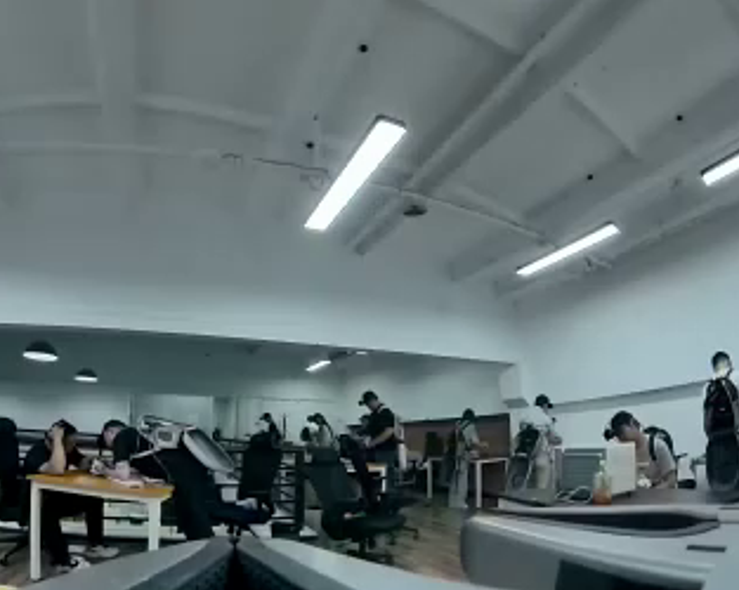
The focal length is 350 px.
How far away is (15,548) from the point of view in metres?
1.289

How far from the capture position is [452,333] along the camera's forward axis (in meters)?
5.264

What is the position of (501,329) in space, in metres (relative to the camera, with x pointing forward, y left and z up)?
(5.938, -2.098, -0.489)

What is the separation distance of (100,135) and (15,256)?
1593 millimetres

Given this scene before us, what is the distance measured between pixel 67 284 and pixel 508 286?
610.5cm

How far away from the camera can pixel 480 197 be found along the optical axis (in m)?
4.128

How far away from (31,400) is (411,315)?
554.2 cm

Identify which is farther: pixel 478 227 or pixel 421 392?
pixel 421 392

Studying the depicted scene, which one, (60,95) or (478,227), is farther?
(478,227)

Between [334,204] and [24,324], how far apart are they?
3128 millimetres

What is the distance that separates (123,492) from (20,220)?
328.6cm

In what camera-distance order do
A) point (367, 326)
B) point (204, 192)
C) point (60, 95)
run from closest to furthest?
point (60, 95)
point (204, 192)
point (367, 326)

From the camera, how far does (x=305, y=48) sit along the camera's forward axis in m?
2.517

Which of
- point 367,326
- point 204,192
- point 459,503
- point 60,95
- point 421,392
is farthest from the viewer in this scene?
point 421,392

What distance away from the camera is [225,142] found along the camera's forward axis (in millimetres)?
3116

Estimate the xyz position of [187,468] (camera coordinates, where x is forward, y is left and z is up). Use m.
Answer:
(1.960, 1.149, -1.150)

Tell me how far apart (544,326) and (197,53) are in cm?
579.7

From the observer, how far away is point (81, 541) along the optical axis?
1870 millimetres

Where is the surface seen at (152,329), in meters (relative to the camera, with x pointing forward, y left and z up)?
(3.081, 2.108, -0.281)

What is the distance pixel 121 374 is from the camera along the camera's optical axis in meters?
4.183

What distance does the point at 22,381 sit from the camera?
3350 millimetres

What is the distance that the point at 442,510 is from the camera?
15.846ft

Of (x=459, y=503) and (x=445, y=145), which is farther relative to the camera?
(x=459, y=503)
